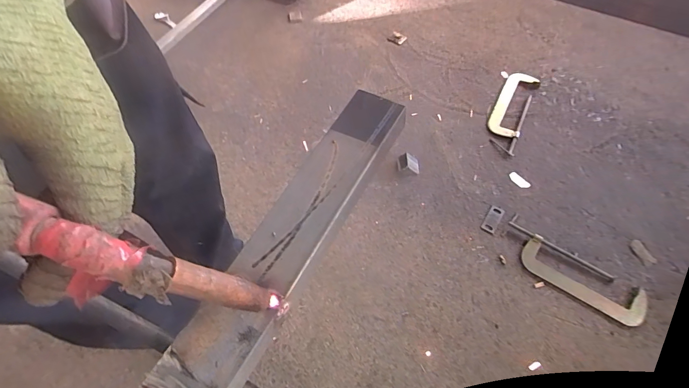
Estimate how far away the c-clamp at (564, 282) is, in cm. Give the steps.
Endpoints: (508, 223), (647, 305)
Actual size: about 45.5 cm
Apparent size = sqrt((647 - 508)^2 + (305 - 223)^2) = 161 px
Focal length: about 370 px
Depth = focal length * actual size / apparent size = 370 * 45.5 / 161 = 104.6 cm
